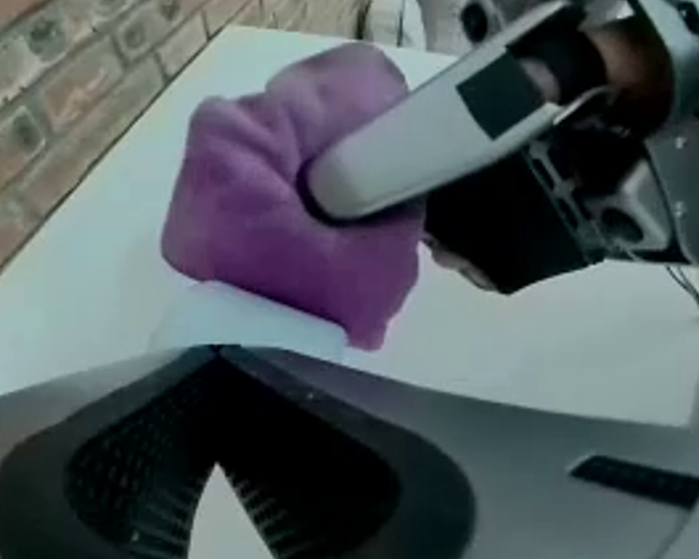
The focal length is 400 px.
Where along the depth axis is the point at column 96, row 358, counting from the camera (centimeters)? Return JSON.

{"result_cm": 28.6}

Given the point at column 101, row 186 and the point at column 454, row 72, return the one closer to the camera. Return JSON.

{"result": "point at column 454, row 72"}

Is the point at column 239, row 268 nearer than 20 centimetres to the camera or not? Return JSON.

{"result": true}

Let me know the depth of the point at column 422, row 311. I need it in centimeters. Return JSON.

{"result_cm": 35.4}

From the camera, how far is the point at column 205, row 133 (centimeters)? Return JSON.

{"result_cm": 12.2}

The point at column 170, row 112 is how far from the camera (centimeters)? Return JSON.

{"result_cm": 40.9}

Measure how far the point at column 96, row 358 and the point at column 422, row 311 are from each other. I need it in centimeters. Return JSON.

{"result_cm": 26.6}

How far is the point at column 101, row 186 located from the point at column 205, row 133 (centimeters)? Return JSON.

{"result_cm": 30.8}

